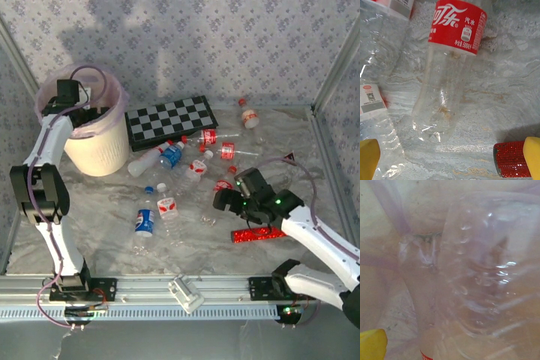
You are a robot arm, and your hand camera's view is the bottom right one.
The gripper is lined up with the pink liner seen at [360, 245] once it moves 186 millimetres to the left and 3 millimetres up.
Projected onto the approach axis, the distance from the fingertips to the pink liner seen at [360, 245] comes to 204 millimetres.
